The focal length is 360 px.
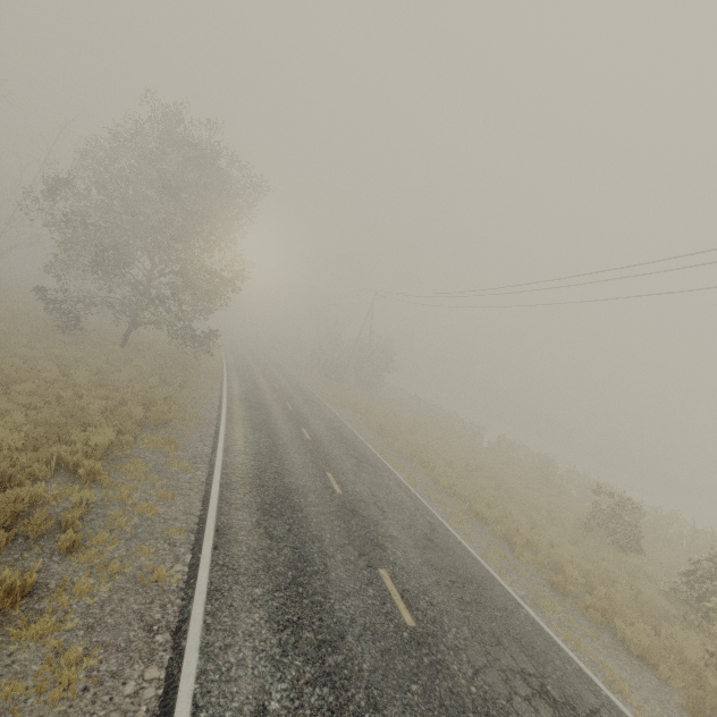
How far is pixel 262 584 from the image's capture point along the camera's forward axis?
6390 millimetres

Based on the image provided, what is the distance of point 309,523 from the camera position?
884cm

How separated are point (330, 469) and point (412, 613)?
6.57 metres

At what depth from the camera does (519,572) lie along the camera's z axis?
34.4ft

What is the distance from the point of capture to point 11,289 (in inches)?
1216

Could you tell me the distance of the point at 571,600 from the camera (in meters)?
9.54

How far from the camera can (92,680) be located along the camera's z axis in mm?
4291

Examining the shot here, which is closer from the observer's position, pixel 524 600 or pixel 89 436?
pixel 524 600

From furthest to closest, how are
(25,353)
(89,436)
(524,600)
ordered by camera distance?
(25,353) → (89,436) → (524,600)

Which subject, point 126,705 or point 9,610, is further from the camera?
point 9,610

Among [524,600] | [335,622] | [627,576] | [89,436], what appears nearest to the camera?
[335,622]

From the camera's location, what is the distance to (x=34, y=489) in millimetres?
6970

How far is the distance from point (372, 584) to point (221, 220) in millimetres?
20656

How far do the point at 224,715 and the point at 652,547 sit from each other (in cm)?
1939

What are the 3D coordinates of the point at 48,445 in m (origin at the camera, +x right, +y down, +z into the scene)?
(-7.60, 2.14, 8.89)

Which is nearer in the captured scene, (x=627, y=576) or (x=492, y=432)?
(x=627, y=576)

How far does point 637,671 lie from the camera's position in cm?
775

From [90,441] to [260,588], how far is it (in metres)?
5.83

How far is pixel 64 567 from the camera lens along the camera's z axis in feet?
18.7
